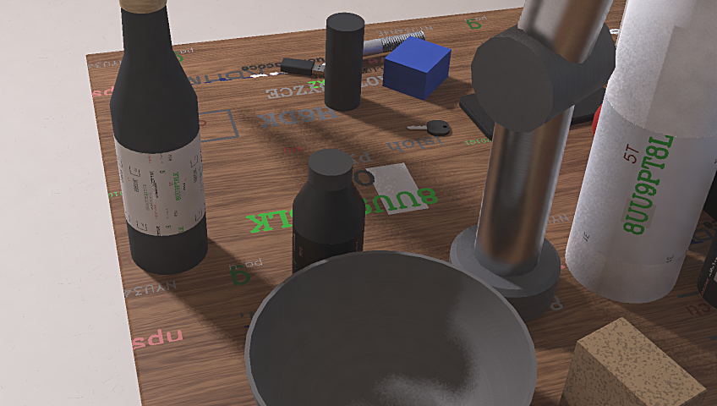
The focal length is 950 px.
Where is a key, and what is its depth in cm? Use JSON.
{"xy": [433, 128], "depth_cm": 88.5}
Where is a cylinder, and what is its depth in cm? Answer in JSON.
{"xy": [343, 61], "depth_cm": 87.0}
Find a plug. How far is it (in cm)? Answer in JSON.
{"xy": [301, 67], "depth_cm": 94.6}
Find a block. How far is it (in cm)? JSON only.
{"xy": [416, 68], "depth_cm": 91.2}
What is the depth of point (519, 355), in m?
0.608
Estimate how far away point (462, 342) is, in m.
0.651
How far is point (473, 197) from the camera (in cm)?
81.4
